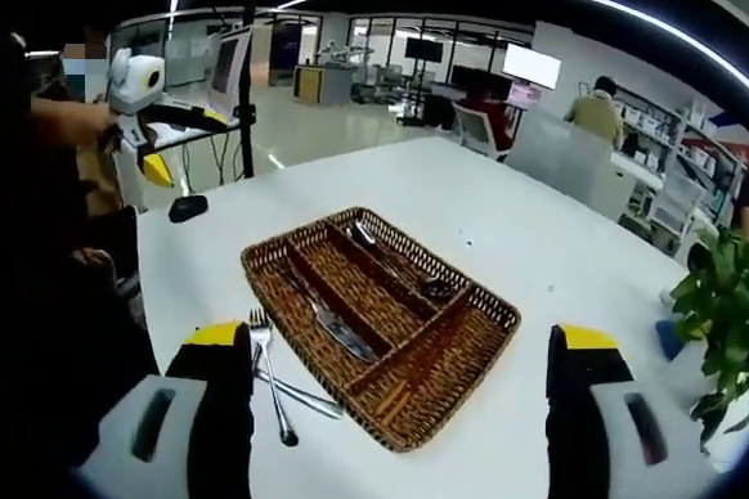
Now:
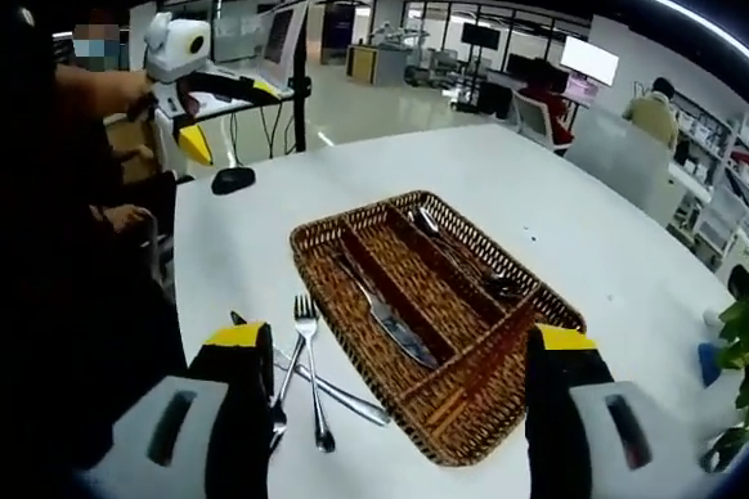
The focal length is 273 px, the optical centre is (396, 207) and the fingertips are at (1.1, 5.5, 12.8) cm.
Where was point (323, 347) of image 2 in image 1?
[277, 352]
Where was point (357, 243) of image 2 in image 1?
[300, 258]
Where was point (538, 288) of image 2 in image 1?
[470, 286]
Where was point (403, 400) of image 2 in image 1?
[351, 393]
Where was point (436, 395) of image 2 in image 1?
[383, 388]
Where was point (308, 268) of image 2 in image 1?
[259, 283]
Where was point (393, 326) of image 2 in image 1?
[337, 329]
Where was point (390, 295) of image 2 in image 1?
[332, 302]
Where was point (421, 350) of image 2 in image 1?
[364, 349]
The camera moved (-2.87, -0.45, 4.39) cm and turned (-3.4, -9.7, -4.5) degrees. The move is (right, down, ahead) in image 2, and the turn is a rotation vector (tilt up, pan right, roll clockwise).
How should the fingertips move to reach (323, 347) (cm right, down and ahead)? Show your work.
In image 1: (277, 352)
Lens distortion: too large to triangulate
Depth: about 27.9 cm
Right of the camera: about -8.5 cm
Down from the camera: about 16.3 cm
From the fingertips = (right, down, depth) - fingertips = (-8.5, 16.3, 27.9) - (1.1, 5.5, 12.8) = (-9.6, 10.8, 15.1) cm
Between the fingers? no
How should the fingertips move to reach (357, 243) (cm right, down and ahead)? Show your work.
In image 1: (300, 258)
Lens distortion: too large to triangulate
Depth: about 37.3 cm
Right of the camera = (x - centre x) * depth / focal length = (357 - 396) * 37.3 / 273 = -5.3 cm
Down from the camera = (y - centre y) * depth / focal length = (243 - 207) * 37.3 / 273 = 4.9 cm
From the fingertips = (right, down, depth) - fingertips = (-5.3, 4.9, 37.3) - (1.1, 5.5, 12.8) = (-6.4, -0.6, 24.5) cm
Between the fingers? no
